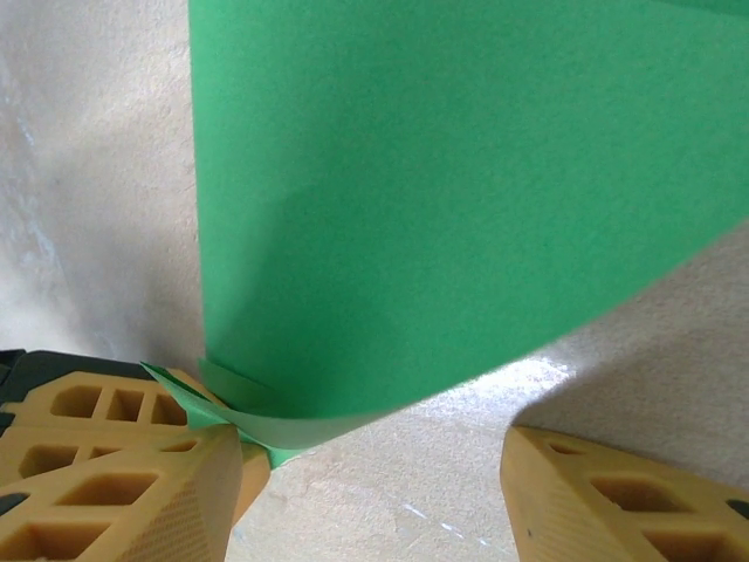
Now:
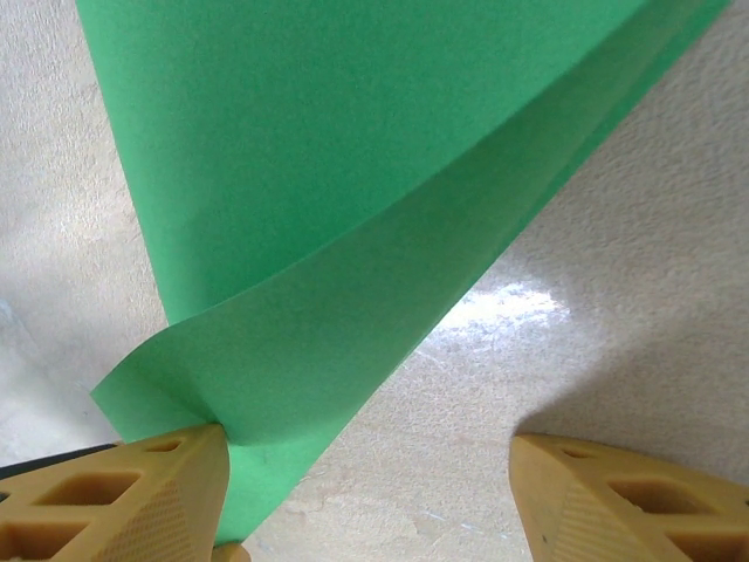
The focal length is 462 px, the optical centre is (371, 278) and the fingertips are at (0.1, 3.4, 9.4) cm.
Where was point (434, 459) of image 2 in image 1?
[427, 446]
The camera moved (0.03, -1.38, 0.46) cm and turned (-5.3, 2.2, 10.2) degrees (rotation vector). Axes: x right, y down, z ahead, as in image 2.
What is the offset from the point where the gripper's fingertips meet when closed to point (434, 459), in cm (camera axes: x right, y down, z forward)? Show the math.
Match in image 1: (427, 446)
Lens distortion: small
With the camera's turn undone = (427, 446) rotated by (5.3, -2.2, -10.2) degrees = (432, 388)
Shift in y = 388 − 459 = -71 px
Pixels from centre = 388 − 278 = 110 px
Depth = (focal length × move down − pixels from centre × move ahead) ÷ shift = (462 × (-1.38) − 110 × 0.46) ÷ (-71) = (-637.56 − 50.6) ÷ (-71) = -688.16 ÷ (-71) = 9.7 cm
Right of the camera = (x − centre x) × depth ÷ focal length = (434 − 371) × 9.7 ÷ 462 = 1.3 cm
Down from the camera = (y − centre y) × depth ÷ focal length = (459 − 278) × 9.7 ÷ 462 = 3.8 cm
Offset = (right, down, depth) − fingertips = (1.3, 3.8, 9.7) − (0.1, 3.4, 9.4) = (1.2, 0.4, 0.3) cm
Between the fingers? yes
